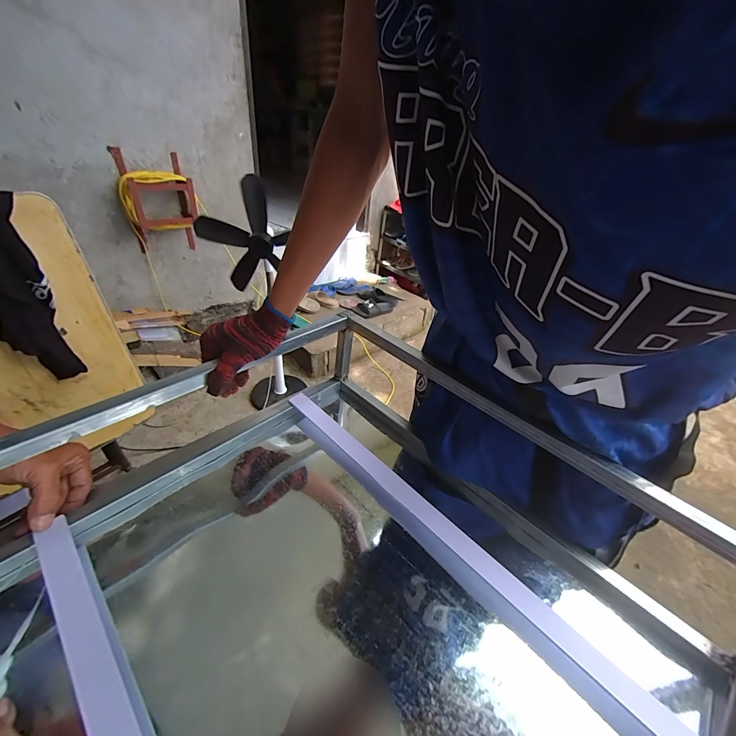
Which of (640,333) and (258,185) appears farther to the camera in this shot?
(258,185)

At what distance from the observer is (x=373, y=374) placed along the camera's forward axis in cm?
185.4

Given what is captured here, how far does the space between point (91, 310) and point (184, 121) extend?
1.047 meters

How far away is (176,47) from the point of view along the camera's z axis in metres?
1.276

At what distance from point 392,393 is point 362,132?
1.502 meters

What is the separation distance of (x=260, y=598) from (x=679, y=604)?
1312 mm

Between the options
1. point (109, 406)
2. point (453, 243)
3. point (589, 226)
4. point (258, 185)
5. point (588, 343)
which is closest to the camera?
point (589, 226)

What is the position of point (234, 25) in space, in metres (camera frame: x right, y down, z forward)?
(-0.530, -1.363, 1.353)

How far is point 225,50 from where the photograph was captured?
1.369m

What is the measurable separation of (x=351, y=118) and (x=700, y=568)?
1.701 meters

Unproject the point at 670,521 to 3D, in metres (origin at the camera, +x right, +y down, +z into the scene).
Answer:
(0.269, 0.137, 0.303)

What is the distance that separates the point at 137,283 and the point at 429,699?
180.7 centimetres

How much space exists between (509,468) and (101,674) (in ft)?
1.509

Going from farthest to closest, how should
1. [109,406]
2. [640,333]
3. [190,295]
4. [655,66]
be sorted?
1. [190,295]
2. [109,406]
3. [640,333]
4. [655,66]

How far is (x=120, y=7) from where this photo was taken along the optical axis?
3.718ft

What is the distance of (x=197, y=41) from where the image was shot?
1305 mm

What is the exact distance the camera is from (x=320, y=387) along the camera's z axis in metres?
0.610

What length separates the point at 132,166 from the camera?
1.367 metres

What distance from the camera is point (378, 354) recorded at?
77.60 inches

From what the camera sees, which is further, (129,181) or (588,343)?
(129,181)

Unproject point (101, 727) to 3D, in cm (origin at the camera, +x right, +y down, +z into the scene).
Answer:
(-20.5, 27.7, 26.3)

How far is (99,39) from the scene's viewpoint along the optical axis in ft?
3.761

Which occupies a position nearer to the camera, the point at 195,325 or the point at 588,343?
the point at 588,343
